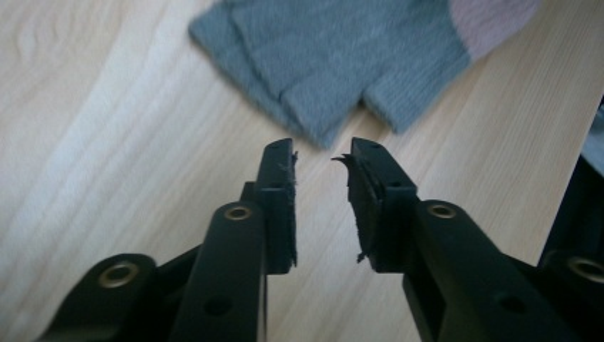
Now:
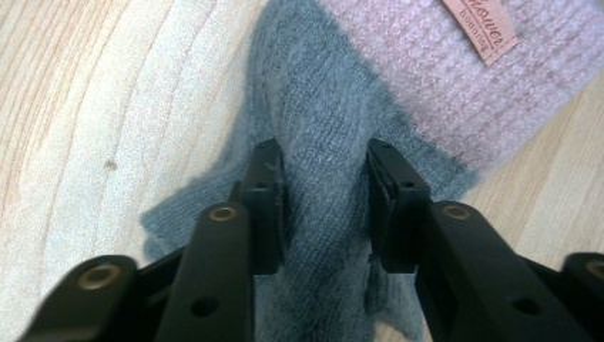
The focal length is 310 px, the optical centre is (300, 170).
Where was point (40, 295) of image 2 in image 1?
[148, 57]
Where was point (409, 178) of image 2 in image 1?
on the gripper
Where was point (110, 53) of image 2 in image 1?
out of view
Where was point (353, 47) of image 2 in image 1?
out of view
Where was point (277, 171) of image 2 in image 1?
on the gripper
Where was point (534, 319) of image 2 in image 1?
on the gripper
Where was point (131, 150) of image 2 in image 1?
out of view
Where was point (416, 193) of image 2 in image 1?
on the gripper
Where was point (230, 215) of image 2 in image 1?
on the gripper
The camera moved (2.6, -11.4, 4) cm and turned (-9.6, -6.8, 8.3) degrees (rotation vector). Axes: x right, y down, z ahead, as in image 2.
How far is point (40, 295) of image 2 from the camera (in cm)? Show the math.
In image 1: (148, 57)
Lens distortion: small
Without the rotation = (148, 57) rotated by (9.6, 6.8, -8.3) degrees = (164, 24)
Shift in y = 24 - 295 = -271 px
Pixels from centre = 24 - 170 = -146 px
Depth = (focal length × move down - pixels from centre × move ahead) / shift = (310 × (-11.4) - (-146) × 4) / (-271) = (-3534 - (-584)) / (-271) = -2950 / (-271) = 10.9 cm
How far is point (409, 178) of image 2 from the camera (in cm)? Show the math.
In image 1: it moves with the camera, so can't triangulate
Estimated depth ≈ 7.7 cm
